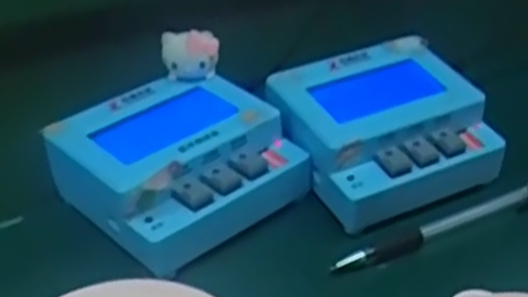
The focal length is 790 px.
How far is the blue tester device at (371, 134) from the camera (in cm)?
44.8
